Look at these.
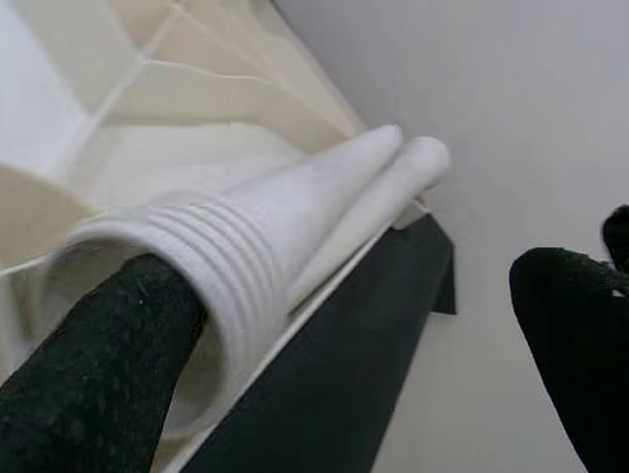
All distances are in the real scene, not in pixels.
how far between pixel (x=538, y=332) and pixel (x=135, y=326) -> 7.0 centimetres
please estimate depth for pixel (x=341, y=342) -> 28.5 centimetres
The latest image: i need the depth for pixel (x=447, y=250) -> 61.0 centimetres
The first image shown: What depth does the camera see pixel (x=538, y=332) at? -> 9.5 centimetres
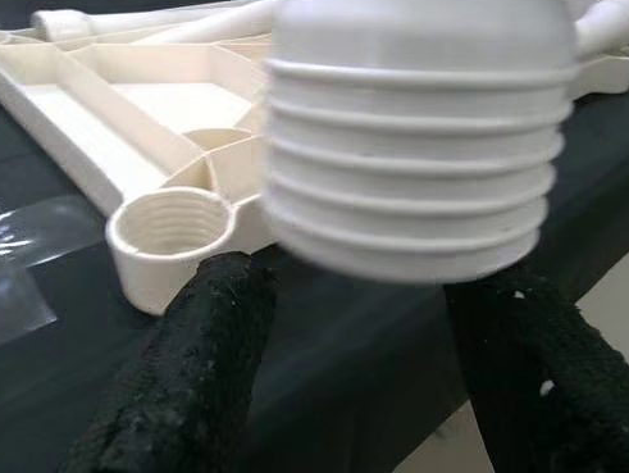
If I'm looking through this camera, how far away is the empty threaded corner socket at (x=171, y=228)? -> 25.7 centimetres
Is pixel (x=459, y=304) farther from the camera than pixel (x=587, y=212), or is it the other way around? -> Pixel (x=587, y=212)
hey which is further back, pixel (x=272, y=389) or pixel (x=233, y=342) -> Pixel (x=272, y=389)
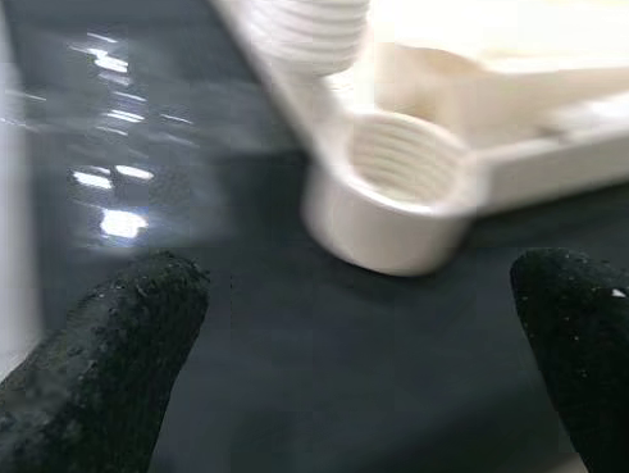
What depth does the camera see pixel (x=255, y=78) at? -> 26.1 centimetres
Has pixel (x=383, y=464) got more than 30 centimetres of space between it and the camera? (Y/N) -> N
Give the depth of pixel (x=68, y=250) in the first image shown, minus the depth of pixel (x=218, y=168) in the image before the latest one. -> -19.8 centimetres
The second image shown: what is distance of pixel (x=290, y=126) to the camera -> 7.0 centimetres
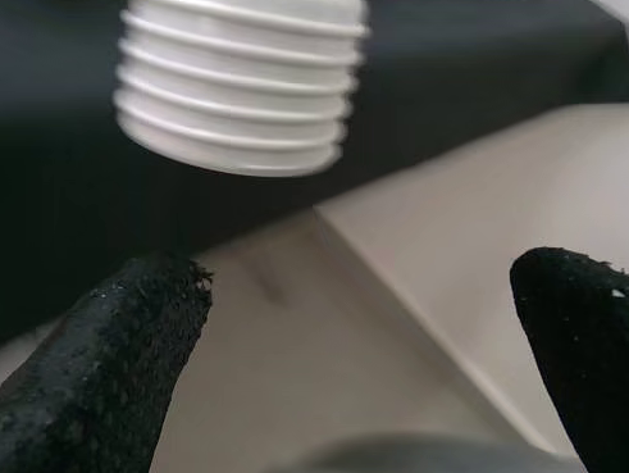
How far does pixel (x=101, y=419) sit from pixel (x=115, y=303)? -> 1.6 centimetres
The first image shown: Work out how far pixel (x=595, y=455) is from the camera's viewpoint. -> 7.6 centimetres
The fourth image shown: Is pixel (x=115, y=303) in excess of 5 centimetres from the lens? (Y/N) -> Y
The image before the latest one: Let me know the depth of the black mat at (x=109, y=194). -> 19.9 centimetres
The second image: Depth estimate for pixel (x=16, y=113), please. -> 39.5 centimetres
